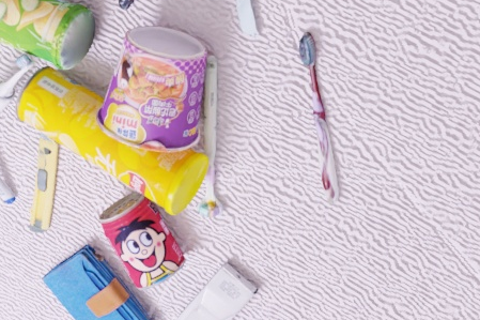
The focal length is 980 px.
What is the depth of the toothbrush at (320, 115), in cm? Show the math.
Edge pixels: (304, 31), (333, 198)
Physical size parallel to the image plane ~ 16.7 cm
Size in the image = sqrt((333 - 304)**2 + (198 - 31)**2) = 169 px
Depth = focal length * physical size / size in the image = 980 * 16.7 / 169 = 96.8 cm
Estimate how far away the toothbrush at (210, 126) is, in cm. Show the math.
Edge pixels: (209, 56), (208, 216)
Physical size parallel to the image plane ~ 16.9 cm
Size in the image = sqrt((209 - 208)**2 + (216 - 56)**2) = 160 px
Depth = focal length * physical size / size in the image = 980 * 16.9 / 160 = 103.5 cm
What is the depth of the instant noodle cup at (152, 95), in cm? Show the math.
Edge pixels: (152, 26), (152, 149)
Physical size parallel to the image plane ~ 12.5 cm
Size in the image = 149 - 26 = 123 px
Depth = focal length * physical size / size in the image = 980 * 12.5 / 123 = 99.6 cm
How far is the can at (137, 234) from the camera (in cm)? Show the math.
Edge pixels: (119, 200), (165, 279)
Physical size parallel to the image plane ~ 10.4 cm
Size in the image = sqrt((165 - 119)**2 + (279 - 200)**2) = 91 px
Depth = focal length * physical size / size in the image = 980 * 10.4 / 91 = 112.0 cm
